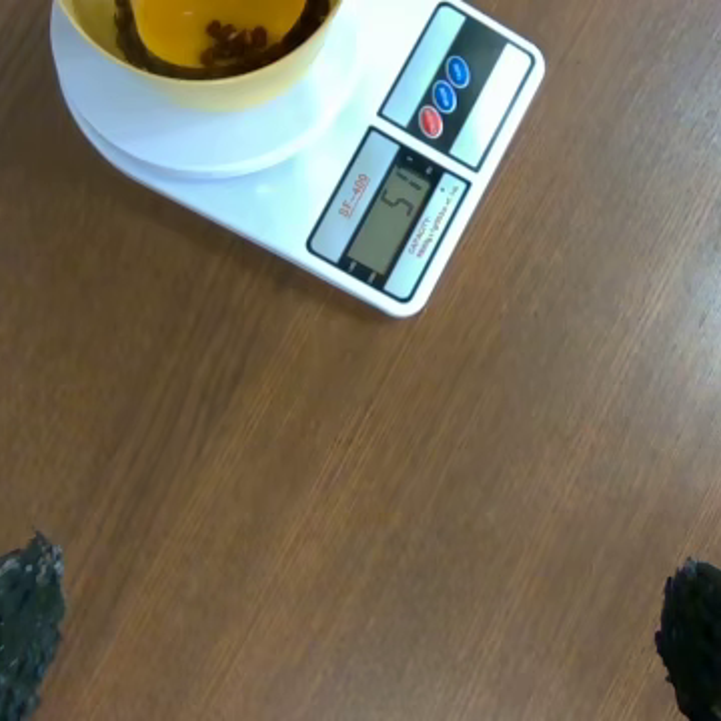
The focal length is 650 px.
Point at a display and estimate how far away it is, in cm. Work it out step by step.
Location: (393, 213)
Edges: (365, 264), (415, 173)
Size in pixels = sqrt((415 - 365)^2 + (264 - 173)^2) = 104 px
Real size: about 5.0 cm
Depth = focal length * real size / size in pixels = 650 * 5.0 / 104 = 31.2 cm
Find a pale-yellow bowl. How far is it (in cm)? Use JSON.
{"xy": [227, 93], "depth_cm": 25.4}
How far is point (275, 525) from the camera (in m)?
0.309
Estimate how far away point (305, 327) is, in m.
0.319
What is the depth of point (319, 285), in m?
0.322
